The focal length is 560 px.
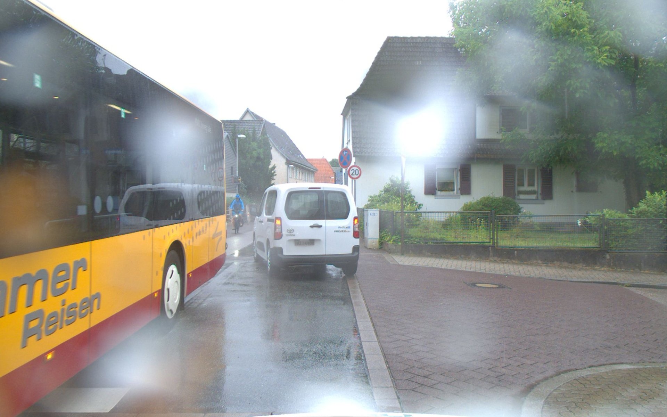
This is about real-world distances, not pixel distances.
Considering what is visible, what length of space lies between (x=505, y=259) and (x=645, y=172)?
1151 centimetres

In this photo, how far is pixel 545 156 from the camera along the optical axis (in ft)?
80.5

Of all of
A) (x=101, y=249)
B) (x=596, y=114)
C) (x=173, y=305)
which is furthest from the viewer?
(x=596, y=114)

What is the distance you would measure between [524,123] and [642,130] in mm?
7216

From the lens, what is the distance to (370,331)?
34.3 ft

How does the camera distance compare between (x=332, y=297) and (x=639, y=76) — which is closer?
(x=332, y=297)

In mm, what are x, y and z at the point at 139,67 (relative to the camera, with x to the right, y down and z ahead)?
(-1906, -1257, 5371)

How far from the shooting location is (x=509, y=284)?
10887 mm

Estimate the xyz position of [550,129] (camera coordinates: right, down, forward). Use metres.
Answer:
(7.99, -2.73, 21.25)

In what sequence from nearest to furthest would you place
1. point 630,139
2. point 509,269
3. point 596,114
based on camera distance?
point 509,269
point 630,139
point 596,114

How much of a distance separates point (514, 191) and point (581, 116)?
4.26 m

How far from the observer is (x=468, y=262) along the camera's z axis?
45.3 feet

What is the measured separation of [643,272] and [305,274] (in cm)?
830

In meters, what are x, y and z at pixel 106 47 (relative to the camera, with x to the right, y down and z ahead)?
(-1.92, -1.24, 4.63)

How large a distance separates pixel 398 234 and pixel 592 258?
4921 mm

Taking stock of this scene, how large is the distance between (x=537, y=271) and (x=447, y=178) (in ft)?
40.5

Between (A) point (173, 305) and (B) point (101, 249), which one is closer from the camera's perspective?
(B) point (101, 249)

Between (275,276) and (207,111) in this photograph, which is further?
(275,276)

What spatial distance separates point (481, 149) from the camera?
2495 centimetres

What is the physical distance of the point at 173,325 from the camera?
6.41m

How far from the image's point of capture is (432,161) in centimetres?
2463

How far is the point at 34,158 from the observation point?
6.52 metres

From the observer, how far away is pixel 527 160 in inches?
965
